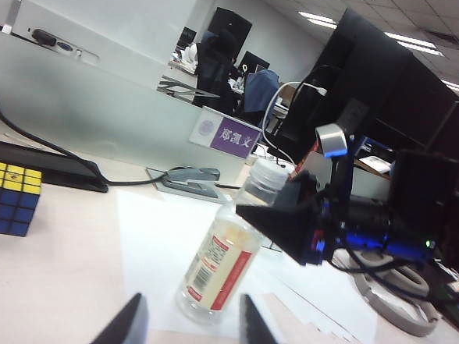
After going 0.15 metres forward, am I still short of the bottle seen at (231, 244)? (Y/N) Y
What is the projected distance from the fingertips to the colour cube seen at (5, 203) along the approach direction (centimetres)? 24.5 centimetres
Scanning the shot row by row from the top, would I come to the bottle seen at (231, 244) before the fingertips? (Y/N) Y
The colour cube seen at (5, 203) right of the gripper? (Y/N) N
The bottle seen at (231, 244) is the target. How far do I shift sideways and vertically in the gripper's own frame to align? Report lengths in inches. right by 0.5 inches, down by 7.3 inches
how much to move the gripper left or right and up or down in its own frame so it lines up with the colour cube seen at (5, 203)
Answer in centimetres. left by 23.1 centimetres, down by 14.9 centimetres
